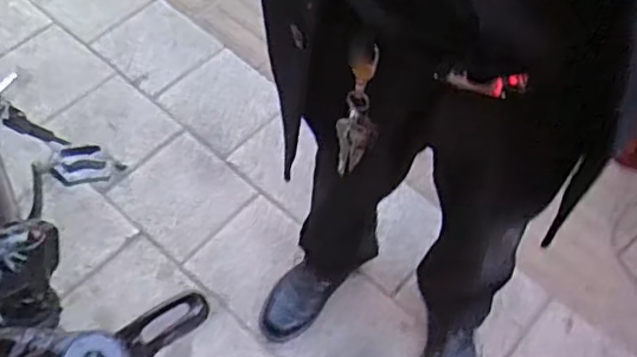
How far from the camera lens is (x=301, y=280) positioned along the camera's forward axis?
1324 millimetres

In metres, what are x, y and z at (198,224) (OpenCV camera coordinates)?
(-0.250, 0.095, 1.408)

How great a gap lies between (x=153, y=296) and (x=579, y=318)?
85.1cm

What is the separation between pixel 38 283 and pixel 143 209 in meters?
0.936

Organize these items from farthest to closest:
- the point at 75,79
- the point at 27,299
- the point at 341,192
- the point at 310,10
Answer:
the point at 75,79, the point at 341,192, the point at 310,10, the point at 27,299

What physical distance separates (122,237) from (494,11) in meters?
0.997

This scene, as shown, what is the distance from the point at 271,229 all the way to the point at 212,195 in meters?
0.157

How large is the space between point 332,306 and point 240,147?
0.458 metres

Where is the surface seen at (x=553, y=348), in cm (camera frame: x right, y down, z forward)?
(45.5, 32.9, 131.1)

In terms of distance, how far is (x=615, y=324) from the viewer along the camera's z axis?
1.383m

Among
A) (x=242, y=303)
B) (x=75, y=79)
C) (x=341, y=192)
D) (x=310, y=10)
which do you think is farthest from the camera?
(x=75, y=79)

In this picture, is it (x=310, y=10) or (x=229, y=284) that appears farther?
(x=229, y=284)

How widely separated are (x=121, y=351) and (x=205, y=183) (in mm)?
1154

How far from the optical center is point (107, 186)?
4.629 feet

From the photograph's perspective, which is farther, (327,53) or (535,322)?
(535,322)

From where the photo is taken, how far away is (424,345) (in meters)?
1.256

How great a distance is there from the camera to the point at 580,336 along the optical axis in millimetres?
1343

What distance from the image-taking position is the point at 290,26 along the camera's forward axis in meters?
0.669

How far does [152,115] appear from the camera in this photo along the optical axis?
156.9 cm

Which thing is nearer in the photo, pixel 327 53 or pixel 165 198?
pixel 327 53

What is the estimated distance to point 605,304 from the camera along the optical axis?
1.412 metres

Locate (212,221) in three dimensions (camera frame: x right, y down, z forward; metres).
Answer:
(-0.222, 0.090, 1.418)

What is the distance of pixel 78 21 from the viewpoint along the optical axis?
176.5 centimetres
